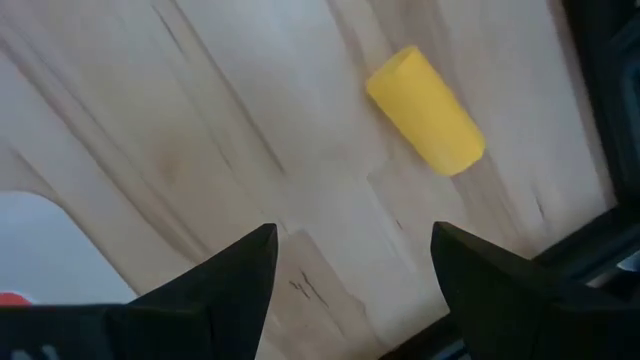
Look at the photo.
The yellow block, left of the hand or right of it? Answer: right
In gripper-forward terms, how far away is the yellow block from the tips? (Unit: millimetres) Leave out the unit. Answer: 61
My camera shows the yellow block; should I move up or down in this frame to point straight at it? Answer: up
